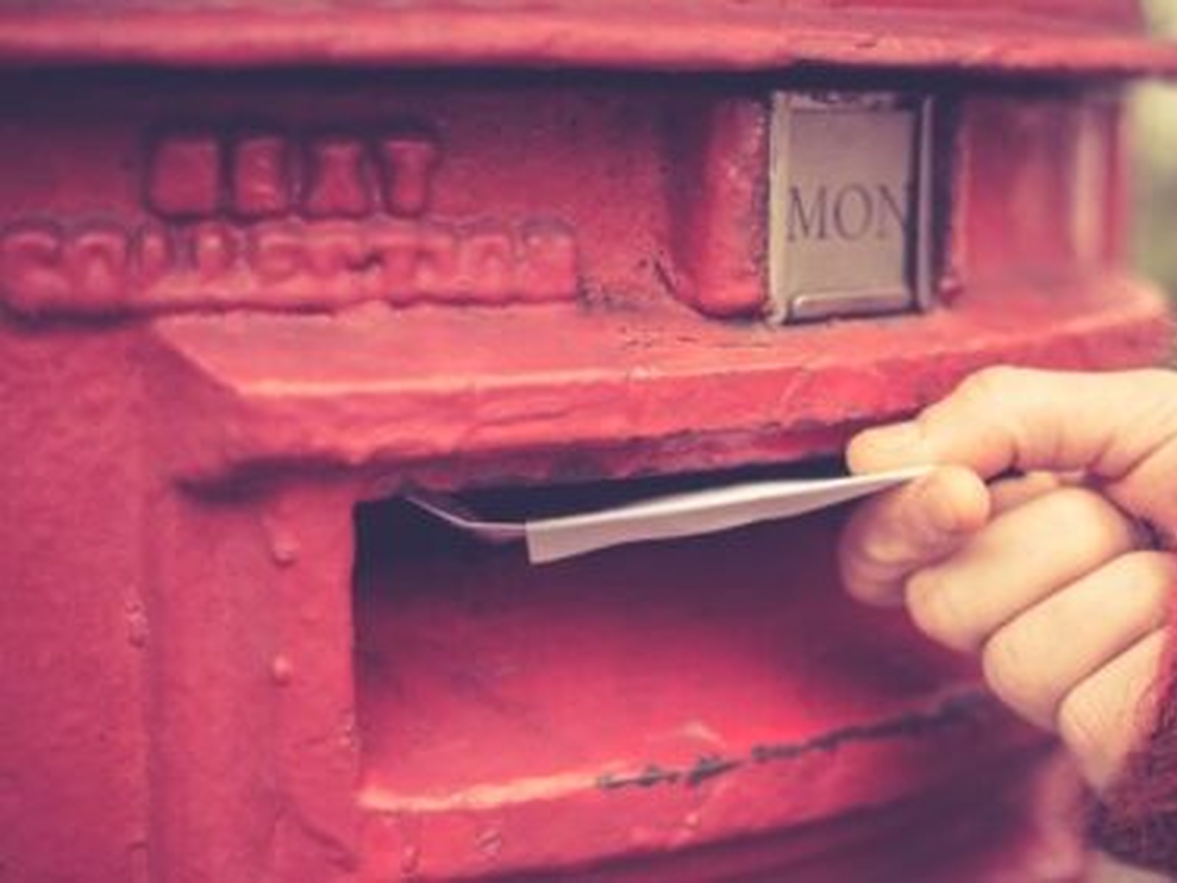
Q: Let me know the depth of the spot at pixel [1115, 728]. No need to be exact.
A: Approximately 77 centimeters.
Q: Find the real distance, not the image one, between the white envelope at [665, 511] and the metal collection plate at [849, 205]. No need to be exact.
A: Approximately 11 centimeters.
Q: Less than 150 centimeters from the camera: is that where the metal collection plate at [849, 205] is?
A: Yes.
